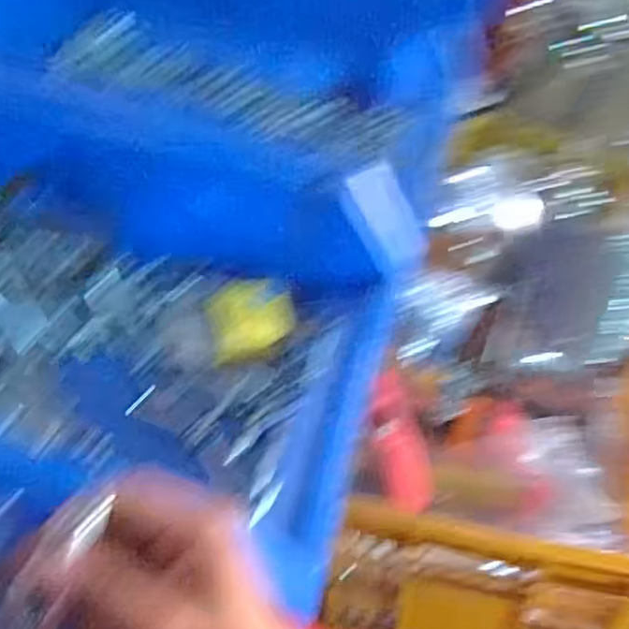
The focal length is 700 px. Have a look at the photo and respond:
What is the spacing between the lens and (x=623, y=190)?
1.72 m

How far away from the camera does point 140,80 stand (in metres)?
0.78

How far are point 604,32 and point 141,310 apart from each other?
173.1 cm

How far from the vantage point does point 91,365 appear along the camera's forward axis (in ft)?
1.92

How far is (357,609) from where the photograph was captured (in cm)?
68.7

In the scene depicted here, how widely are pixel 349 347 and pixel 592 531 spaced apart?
32.2 cm

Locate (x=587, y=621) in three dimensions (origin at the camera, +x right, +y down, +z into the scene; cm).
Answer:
(24.0, 27.4, 59.5)

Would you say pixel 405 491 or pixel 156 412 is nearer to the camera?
pixel 156 412

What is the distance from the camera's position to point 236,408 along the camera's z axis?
58.1 cm

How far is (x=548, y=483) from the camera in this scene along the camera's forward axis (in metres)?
0.71

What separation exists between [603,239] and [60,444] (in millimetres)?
574

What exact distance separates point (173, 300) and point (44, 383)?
131mm

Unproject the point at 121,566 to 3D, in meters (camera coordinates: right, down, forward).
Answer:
(-0.085, 0.111, 0.288)

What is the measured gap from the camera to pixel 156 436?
55.8 cm

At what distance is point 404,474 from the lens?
727 mm

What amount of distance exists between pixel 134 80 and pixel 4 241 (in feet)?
0.83

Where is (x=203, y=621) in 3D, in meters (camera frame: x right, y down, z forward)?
(-0.049, 0.135, 0.287)

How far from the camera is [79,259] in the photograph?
0.63 meters

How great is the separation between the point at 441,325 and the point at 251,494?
290 millimetres
